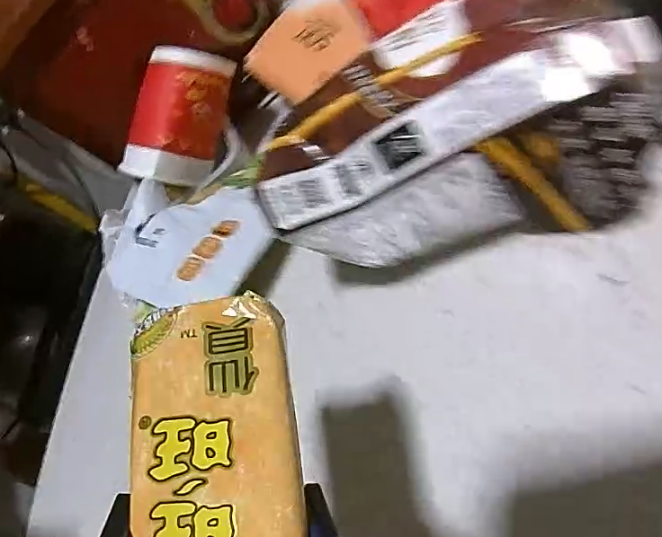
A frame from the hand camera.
Depth estimate for the spot at column 595, row 4, please. No need to be exact. Use a full sentence. The camera sees the spot at column 595, row 4 at a depth of 16 centimeters.
The spot at column 166, row 69 is how far from the camera? No need to be exact. Use a full sentence. The distance between the lens and the spot at column 166, row 69 is 31 centimeters.
How far are the spot at column 463, row 510 and the spot at column 340, row 305 from each other? No need to be exact. Use a full sentence. A straight line from the spot at column 463, row 510 to the spot at column 340, row 305 would be 11 centimeters long.
Which of the spot at column 529, row 182 and the spot at column 272, row 409 is the camera farther from? Use a full sentence. Between the spot at column 529, row 182 and the spot at column 272, row 409, the greater distance from the camera belongs to the spot at column 529, row 182.
The spot at column 340, row 305 or the spot at column 463, row 510: which one is nearer the camera? Use a full sentence. Of the spot at column 340, row 305 and the spot at column 463, row 510, the shallower in depth is the spot at column 463, row 510.
camera to the spot at column 568, row 415 distance pls
No need to be exact. Use a full sentence. From the viewpoint of this photo, the spot at column 568, row 415 is 16 centimeters away.
